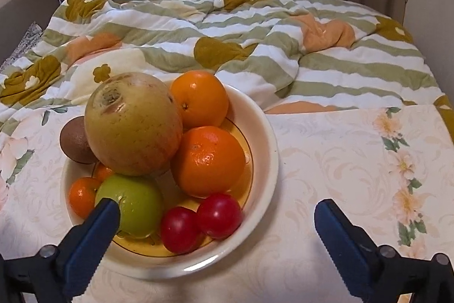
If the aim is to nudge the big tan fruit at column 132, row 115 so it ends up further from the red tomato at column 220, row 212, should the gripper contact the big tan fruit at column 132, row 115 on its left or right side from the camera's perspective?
right
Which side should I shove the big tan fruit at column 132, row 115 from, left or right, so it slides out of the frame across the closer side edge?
right
